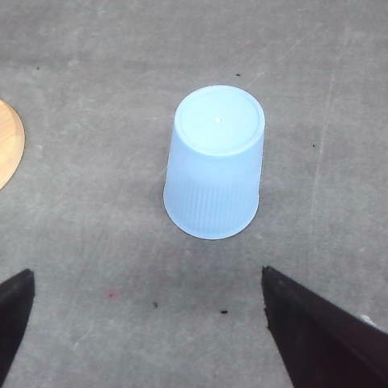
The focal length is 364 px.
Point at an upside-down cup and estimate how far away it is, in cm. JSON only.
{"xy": [214, 161], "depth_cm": 22.5}
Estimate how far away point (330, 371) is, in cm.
8.7
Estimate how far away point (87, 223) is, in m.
0.326
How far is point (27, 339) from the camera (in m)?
0.285
